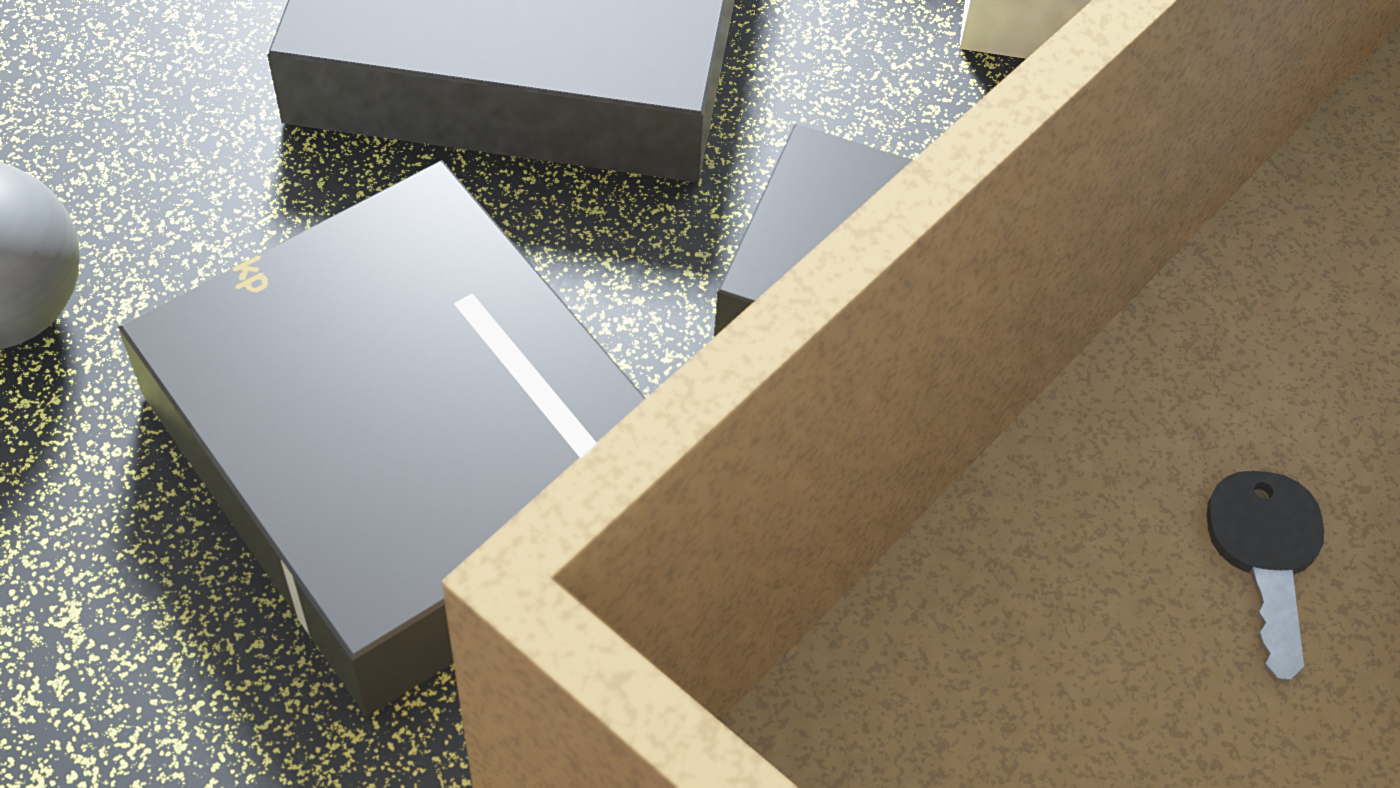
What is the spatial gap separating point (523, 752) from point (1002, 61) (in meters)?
0.257

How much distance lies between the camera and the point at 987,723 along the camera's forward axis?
36.6 centimetres

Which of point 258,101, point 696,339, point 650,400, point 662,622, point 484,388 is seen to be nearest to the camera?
point 650,400

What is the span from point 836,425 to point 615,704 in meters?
0.083

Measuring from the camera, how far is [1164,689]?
37.2cm

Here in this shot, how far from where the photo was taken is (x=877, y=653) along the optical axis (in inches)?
14.71

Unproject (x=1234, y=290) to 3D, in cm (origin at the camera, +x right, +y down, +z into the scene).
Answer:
(12.0, -2.3, 42.7)

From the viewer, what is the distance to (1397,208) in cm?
44.3

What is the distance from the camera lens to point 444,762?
36.1 centimetres

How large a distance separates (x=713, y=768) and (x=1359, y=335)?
0.800 ft

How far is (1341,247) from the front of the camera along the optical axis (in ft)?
1.429

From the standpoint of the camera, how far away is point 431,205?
401 mm

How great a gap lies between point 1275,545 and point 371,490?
182 mm

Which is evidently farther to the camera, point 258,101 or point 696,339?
point 258,101

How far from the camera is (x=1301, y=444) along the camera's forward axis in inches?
15.95

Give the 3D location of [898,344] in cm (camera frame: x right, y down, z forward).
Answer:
(3.2, -0.8, 30.7)

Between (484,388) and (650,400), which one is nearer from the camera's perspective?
(650,400)

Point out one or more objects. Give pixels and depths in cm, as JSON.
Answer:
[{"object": "key", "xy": [1269, 553], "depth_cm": 38.7}]
